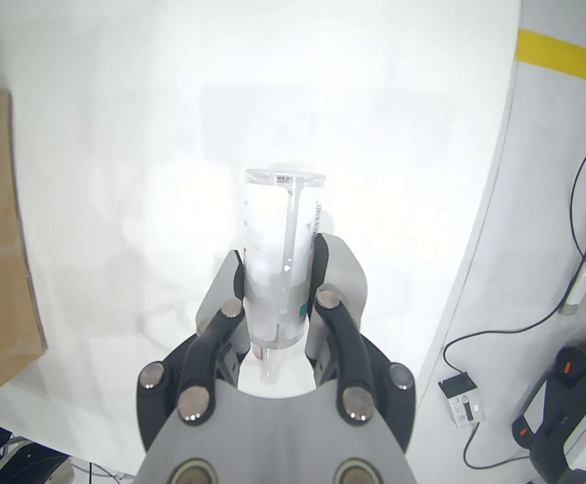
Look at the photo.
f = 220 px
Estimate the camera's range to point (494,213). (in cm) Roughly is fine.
about 77 centimeters
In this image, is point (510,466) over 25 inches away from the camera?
yes
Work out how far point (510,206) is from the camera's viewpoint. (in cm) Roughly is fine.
about 76 centimeters
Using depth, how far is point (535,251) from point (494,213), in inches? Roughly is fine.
about 10 inches
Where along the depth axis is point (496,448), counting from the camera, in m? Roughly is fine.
about 1.06 meters
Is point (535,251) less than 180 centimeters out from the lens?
yes
